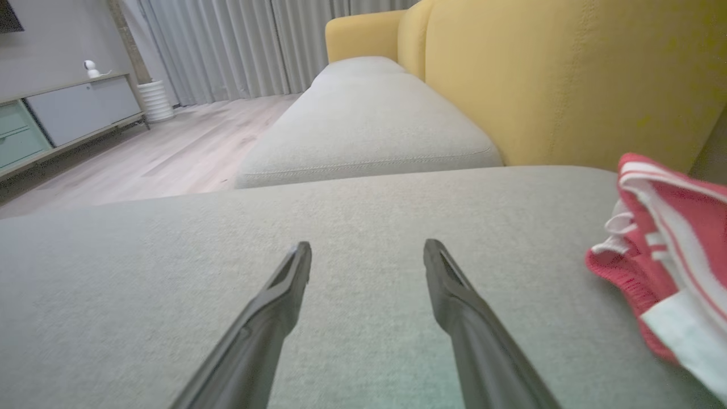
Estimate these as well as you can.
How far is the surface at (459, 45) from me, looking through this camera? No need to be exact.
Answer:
around 826 mm
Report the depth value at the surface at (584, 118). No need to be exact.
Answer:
around 430 mm
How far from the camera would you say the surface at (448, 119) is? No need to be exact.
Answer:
around 635 mm
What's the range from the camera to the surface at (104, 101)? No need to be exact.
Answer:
around 2078 mm
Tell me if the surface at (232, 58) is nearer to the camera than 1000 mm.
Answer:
no
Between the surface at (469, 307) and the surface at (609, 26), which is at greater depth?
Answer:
the surface at (609, 26)
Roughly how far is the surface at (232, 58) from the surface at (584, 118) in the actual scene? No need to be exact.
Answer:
around 3734 mm
